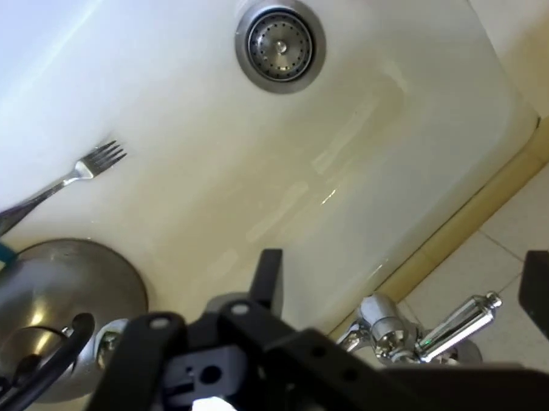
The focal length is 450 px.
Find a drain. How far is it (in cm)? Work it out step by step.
Location: (280, 35)
Edges: (235, 46), (323, 46)
Size in pixels = 323 - 235 = 88 px
Real size ≈ 11.0 cm
Depth = focal length · real size / size in pixels = 450 · 11.0 / 88 = 56.2 cm
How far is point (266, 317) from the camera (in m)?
0.112
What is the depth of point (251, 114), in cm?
57.3
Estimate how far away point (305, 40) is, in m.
0.560
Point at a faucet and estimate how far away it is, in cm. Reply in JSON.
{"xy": [404, 344], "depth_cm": 30.2}
